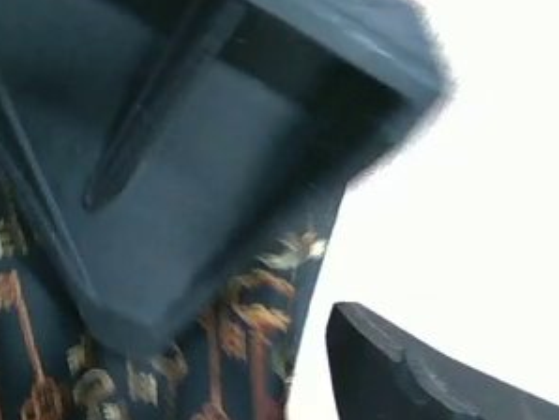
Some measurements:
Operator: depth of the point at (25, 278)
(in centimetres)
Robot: 12.5cm.
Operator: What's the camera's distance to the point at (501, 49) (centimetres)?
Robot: 21.9cm.
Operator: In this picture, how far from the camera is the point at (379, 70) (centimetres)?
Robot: 7.6cm.
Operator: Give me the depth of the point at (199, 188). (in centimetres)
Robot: 10.4cm.
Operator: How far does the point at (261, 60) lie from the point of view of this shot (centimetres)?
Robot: 9.0cm.
